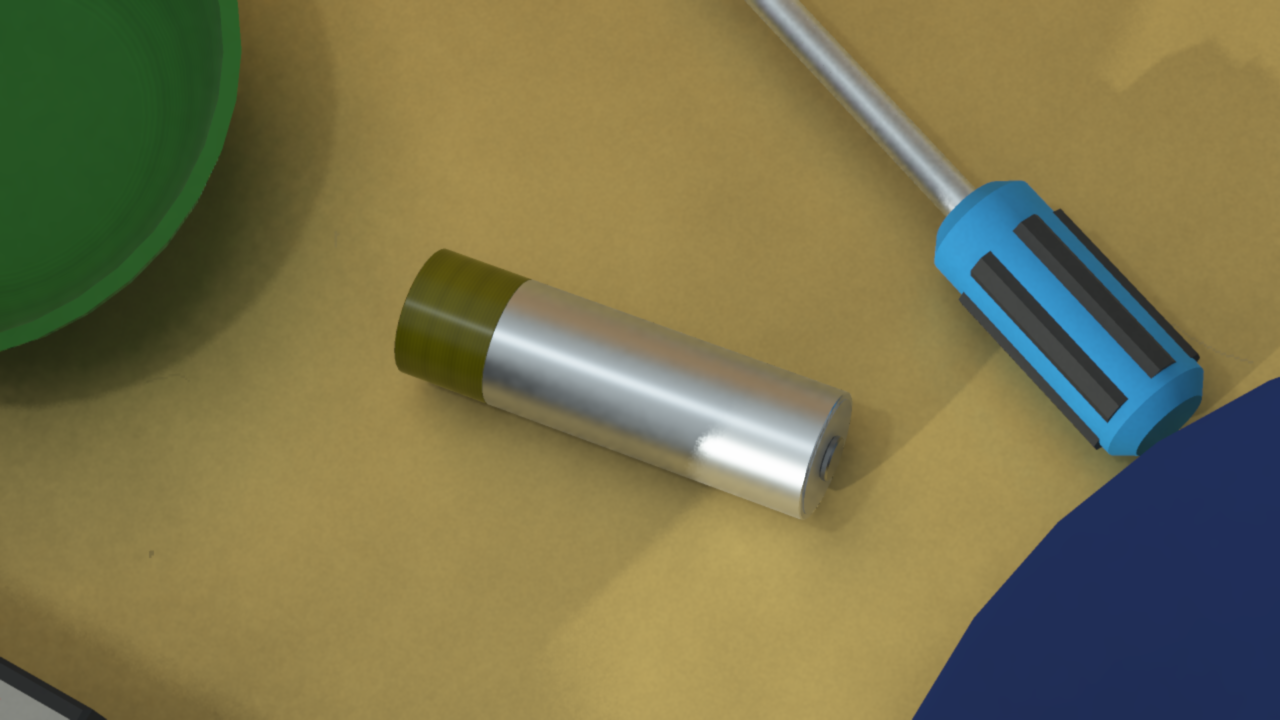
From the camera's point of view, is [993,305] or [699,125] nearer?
[993,305]

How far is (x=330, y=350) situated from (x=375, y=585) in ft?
0.13

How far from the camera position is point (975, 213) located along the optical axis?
529 millimetres

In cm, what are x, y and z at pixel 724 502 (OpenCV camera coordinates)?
(1.3, 2.2, 54.1)

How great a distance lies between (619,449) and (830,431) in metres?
0.03

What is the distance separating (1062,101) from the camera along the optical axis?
55.4 cm

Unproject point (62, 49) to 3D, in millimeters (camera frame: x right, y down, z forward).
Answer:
(-97, -52, 580)

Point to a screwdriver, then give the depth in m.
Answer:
(1025,271), 0.525 m

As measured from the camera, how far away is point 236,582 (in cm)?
55.0

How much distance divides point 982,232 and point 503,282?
0.07 metres

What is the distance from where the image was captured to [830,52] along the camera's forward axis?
548 mm

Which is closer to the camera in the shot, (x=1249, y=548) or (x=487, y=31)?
(x=1249, y=548)

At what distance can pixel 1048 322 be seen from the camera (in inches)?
20.55

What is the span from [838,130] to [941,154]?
0.02 m

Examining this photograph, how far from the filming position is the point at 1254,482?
0.51m

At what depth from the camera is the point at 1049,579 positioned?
19.89 inches

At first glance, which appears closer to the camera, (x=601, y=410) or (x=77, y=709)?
(x=77, y=709)

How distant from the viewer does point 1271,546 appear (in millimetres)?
510
